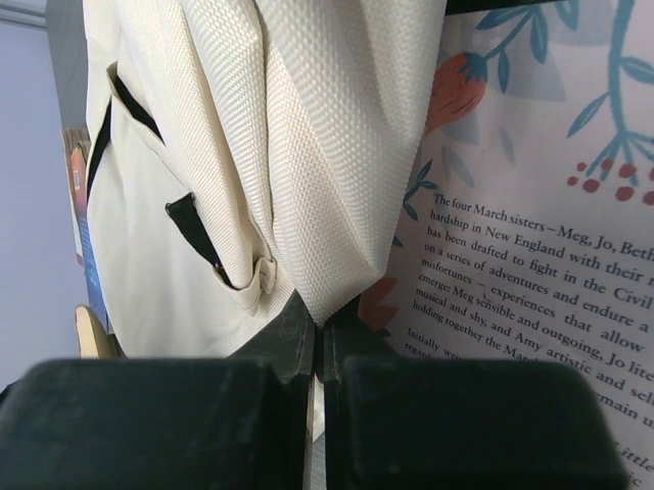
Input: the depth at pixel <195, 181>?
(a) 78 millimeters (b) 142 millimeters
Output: (b) 142 millimeters
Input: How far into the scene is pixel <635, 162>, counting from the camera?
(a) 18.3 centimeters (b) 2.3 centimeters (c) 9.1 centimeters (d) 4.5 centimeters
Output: (c) 9.1 centimeters
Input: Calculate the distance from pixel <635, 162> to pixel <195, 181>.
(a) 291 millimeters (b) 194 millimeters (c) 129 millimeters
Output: (c) 129 millimeters
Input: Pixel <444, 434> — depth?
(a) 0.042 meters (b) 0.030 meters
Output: (b) 0.030 meters
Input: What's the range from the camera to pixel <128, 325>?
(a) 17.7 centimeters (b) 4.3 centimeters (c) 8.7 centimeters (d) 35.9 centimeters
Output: (d) 35.9 centimeters
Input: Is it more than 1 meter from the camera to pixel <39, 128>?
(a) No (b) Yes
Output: (a) No
